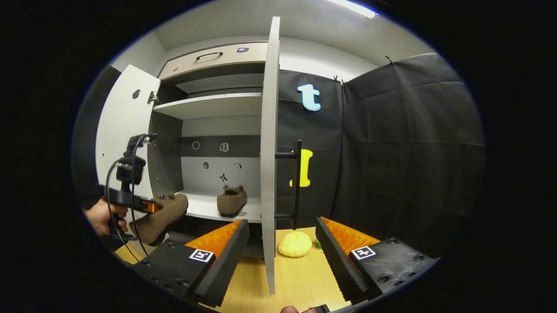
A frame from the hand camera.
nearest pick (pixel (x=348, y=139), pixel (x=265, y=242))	Pixel (x=265, y=242)
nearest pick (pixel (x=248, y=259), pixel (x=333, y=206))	Pixel (x=248, y=259)
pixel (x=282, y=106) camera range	105.9 cm
